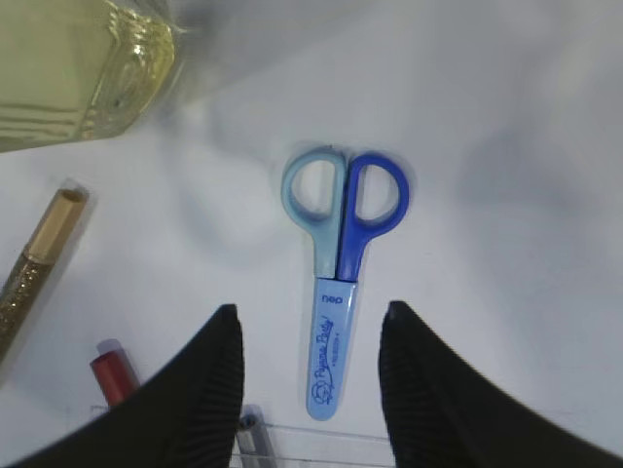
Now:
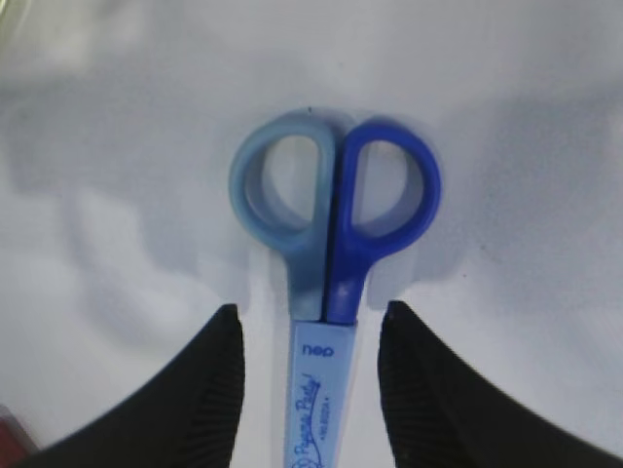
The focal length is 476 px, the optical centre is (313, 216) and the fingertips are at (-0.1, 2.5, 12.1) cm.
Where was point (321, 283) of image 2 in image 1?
[335, 254]
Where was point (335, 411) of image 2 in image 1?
[343, 344]
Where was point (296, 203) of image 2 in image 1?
[320, 203]
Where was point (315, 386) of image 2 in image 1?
[330, 325]
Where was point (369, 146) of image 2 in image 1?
[366, 168]
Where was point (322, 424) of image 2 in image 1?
[334, 354]
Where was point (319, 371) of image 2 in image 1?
[333, 314]
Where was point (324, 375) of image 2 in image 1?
[336, 317]
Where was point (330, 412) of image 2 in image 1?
[339, 345]
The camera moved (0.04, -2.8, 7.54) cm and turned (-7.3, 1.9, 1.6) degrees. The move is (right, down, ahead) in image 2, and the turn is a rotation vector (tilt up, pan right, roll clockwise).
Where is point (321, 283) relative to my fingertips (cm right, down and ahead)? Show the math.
In image 1: (335, 254)
Lens distortion: small
Corrected for the turn = (335, 254) rotated by (7.3, -1.9, -1.6) degrees = (319, 193)
Shift in y = 193 - 283 = -90 px
Pixels from centre = 193 - 216 = -23 px
Depth = (focal length * move down - pixels from centre * move ahead) / shift = (476 * (-2.8) - (-23) * 7.54) / (-90) = (-1332.8 - (-173.42)) / (-90) = -1159.38 / (-90) = 12.9 cm
Right of the camera = (x - centre x) * depth / focal length = (321 - 313) * 12.9 / 476 = 0.2 cm
Down from the camera = (y - centre y) * depth / focal length = (283 - 216) * 12.9 / 476 = 1.8 cm
Offset = (right, down, depth) - fingertips = (0.2, 1.8, 12.9) - (-0.1, 2.5, 12.1) = (0.3, -0.7, 0.8) cm
Between the fingers? maybe
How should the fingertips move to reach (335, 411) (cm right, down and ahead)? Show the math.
In image 1: (343, 344)
Lens distortion: small
Corrected for the turn = (343, 344) rotated by (7.3, -1.9, -1.6) degrees = (329, 280)
Shift in y = 280 - 411 = -131 px
Pixels from centre = 280 - 216 = 64 px
Depth = (focal length * move down - pixels from centre * move ahead) / shift = (476 * (-2.8) - 64 * 7.54) / (-131) = (-1332.8 - 482.56) / (-131) = -1815.36 / (-131) = 13.9 cm
Right of the camera = (x - centre x) * depth / focal length = (335 - 313) * 13.9 / 476 = 0.6 cm
Down from the camera = (y - centre y) * depth / focal length = (411 - 216) * 13.9 / 476 = 5.7 cm
Offset = (right, down, depth) - fingertips = (0.6, 5.7, 13.9) - (-0.1, 2.5, 12.1) = (0.7, 3.2, 1.8) cm
Between the fingers? no
